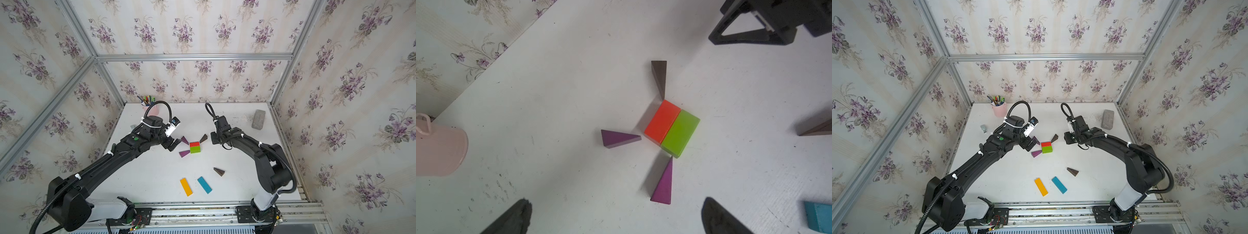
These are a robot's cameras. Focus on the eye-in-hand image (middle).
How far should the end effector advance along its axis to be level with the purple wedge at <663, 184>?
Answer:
The purple wedge at <663, 184>: 10.4 cm.
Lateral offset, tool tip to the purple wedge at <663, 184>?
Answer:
6.4 cm to the right, approximately.
